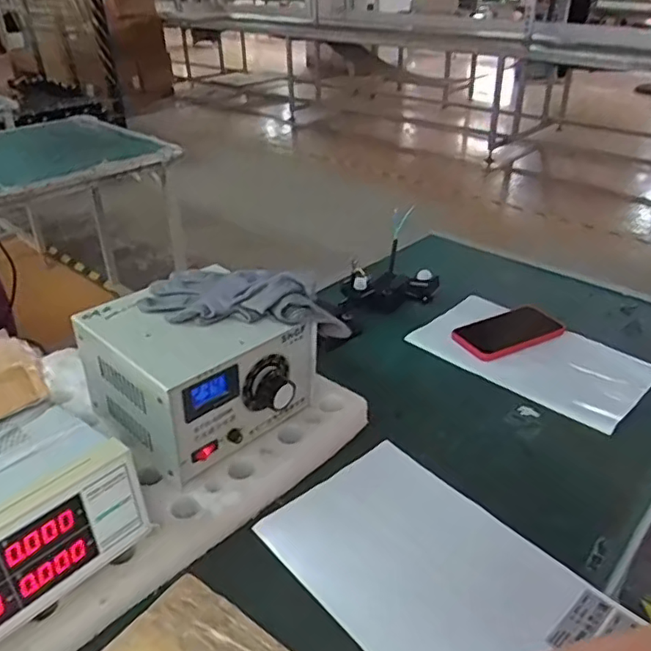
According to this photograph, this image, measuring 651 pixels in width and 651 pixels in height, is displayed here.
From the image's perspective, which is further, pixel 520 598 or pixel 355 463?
pixel 355 463

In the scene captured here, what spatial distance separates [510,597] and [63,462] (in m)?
0.397

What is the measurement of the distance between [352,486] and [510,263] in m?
0.619

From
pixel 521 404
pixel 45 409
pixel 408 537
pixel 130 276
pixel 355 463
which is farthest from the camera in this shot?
pixel 130 276

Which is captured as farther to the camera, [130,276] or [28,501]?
[130,276]

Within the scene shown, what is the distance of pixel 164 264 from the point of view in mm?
2767

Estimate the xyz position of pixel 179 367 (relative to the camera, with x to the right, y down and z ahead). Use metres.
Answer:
(-0.135, 0.039, 0.545)

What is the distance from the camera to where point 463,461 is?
668 millimetres

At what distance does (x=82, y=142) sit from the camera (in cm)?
181.4

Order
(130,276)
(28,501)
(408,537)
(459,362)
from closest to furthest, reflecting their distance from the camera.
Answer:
(28,501), (408,537), (459,362), (130,276)

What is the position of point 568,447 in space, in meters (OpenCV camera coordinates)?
(0.286, 0.144, 0.694)

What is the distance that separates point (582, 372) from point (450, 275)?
1.358 feet

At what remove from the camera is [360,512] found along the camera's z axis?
0.604m

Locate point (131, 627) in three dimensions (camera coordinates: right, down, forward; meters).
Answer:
(-0.158, 0.246, 0.480)

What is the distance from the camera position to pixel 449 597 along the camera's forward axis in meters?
0.525

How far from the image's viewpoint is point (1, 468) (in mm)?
439

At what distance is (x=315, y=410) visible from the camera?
0.680 m

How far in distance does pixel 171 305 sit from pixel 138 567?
25.5 centimetres

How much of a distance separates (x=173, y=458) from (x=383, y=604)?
0.233 m

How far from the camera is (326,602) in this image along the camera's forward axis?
518 millimetres

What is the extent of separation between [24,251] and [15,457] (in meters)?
2.420

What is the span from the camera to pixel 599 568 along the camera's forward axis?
54.9 centimetres

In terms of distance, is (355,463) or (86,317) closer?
(86,317)
